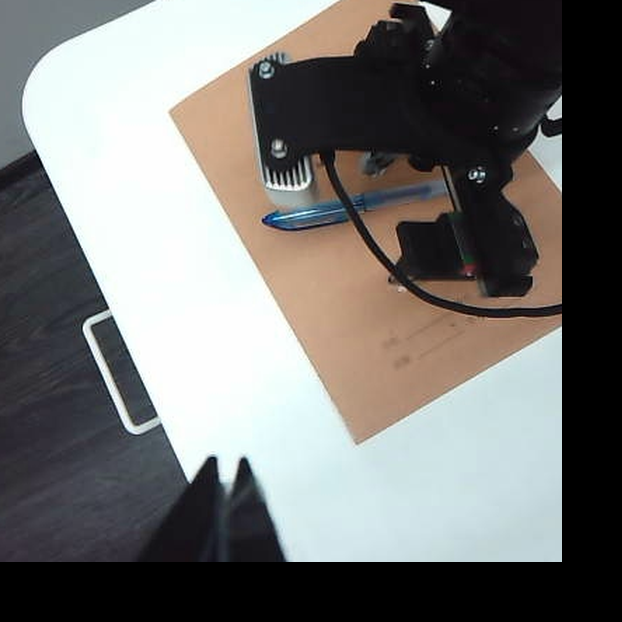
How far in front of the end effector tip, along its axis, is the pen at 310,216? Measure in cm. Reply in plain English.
About 28.9 cm.

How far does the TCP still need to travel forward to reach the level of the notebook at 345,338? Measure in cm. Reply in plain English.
Around 24.4 cm forward.

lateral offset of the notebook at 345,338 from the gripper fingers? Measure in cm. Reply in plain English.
For the notebook at 345,338: 4.3 cm right.

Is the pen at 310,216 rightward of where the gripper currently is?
yep

